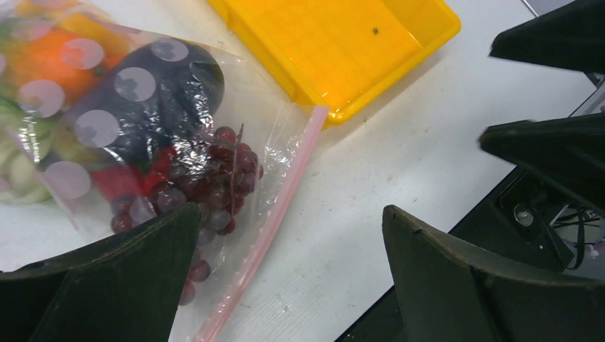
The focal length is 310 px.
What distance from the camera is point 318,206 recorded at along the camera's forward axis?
35.7 centimetres

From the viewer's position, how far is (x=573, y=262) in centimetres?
41.1

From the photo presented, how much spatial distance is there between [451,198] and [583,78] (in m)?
0.361

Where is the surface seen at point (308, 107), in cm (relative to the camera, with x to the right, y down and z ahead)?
(0.9, -7.4, 34.1)

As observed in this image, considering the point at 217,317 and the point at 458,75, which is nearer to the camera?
the point at 217,317

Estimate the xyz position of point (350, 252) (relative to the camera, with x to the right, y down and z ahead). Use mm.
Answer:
(57, 89, 351)

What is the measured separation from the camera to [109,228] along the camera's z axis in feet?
0.763

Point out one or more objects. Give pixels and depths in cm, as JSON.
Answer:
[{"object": "purple eggplant", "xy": [163, 92], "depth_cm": 21.9}]

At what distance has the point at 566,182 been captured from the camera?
162 millimetres

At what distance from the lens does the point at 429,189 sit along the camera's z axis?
0.395 m

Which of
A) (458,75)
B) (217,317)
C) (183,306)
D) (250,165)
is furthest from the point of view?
(458,75)

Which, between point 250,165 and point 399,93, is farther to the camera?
point 399,93

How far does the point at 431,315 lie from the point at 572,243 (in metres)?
0.468

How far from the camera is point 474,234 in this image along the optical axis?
0.390 m

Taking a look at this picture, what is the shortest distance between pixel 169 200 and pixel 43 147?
83mm

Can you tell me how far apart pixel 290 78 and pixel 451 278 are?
28.7cm

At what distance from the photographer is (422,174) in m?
0.399

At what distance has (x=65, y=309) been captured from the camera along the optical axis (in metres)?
0.066
